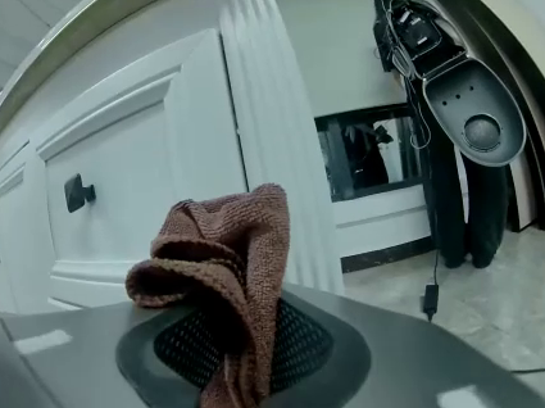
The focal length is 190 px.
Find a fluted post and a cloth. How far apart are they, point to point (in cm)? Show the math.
Fluted post: at (275, 119), depth ≈ 12.2 cm
Cloth: at (223, 286), depth ≈ 7.0 cm
Offset across the image ≈ 8.7 cm
Depth offset = 12.2 − 7.0 = 5.2 cm
Distance = √(offset across the image² + depth offset²) = √(8.7² + 5.2²) = 10.1 cm
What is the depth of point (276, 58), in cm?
12.3
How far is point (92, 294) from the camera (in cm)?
14.6
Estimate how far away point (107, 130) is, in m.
0.15
